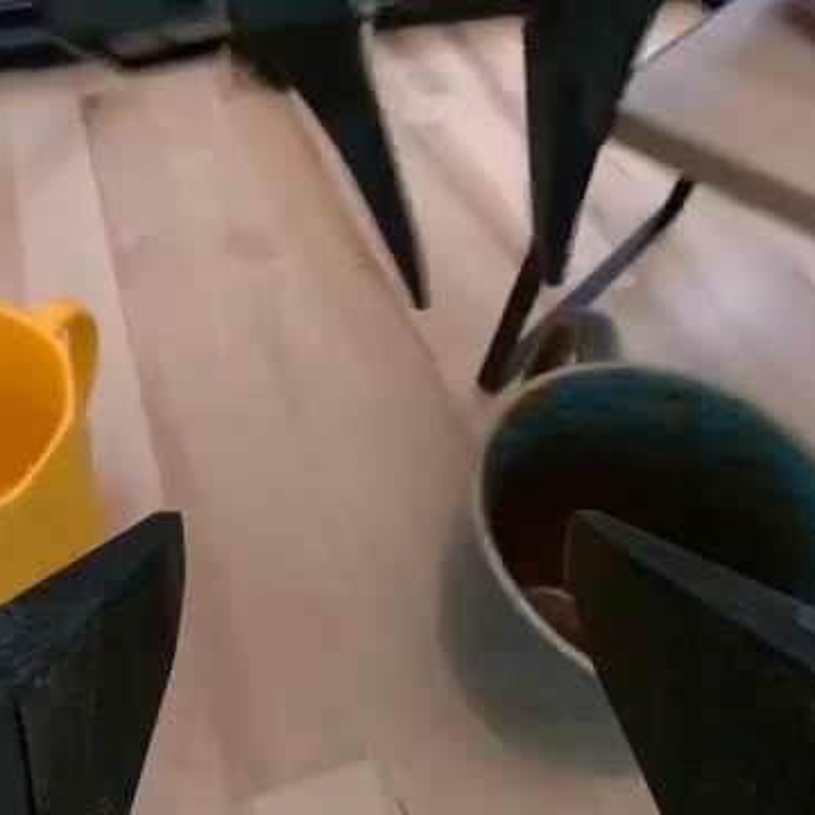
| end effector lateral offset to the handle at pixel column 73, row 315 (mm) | left: 97 |
